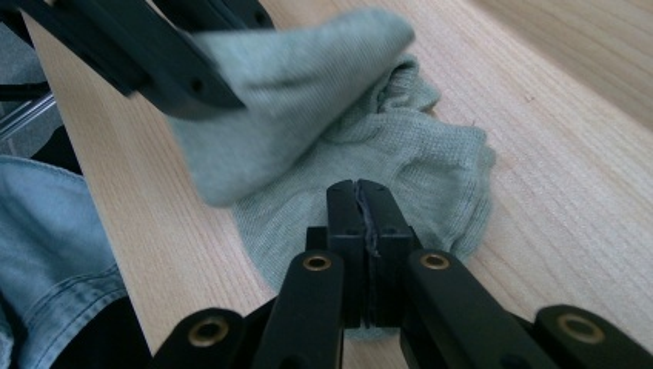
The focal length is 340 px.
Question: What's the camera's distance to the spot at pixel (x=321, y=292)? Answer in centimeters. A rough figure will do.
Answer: About 5 centimeters

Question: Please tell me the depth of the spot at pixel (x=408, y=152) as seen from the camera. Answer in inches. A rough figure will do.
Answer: About 4 inches

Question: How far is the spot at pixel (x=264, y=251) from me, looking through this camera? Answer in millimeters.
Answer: About 102 millimeters

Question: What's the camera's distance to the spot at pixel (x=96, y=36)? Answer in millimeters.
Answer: About 65 millimeters

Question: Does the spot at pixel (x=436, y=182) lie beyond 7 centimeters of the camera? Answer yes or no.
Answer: Yes

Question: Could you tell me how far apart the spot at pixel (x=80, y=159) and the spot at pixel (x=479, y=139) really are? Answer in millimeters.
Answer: About 167 millimeters

